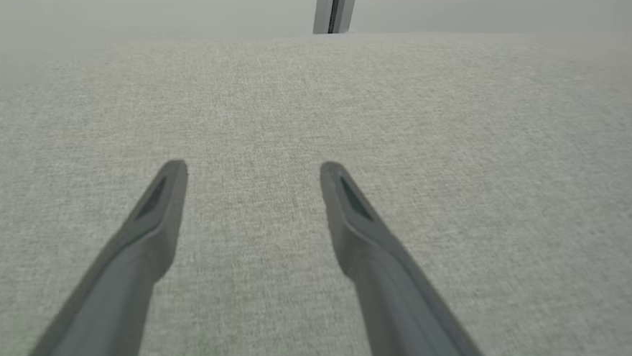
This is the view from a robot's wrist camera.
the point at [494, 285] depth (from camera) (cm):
14.7
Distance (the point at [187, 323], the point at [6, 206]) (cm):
10.5
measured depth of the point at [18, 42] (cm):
48.6
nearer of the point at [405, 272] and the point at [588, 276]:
point at [405, 272]
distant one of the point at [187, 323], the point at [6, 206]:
point at [6, 206]
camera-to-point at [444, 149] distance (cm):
20.1
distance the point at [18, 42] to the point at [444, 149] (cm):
65.5
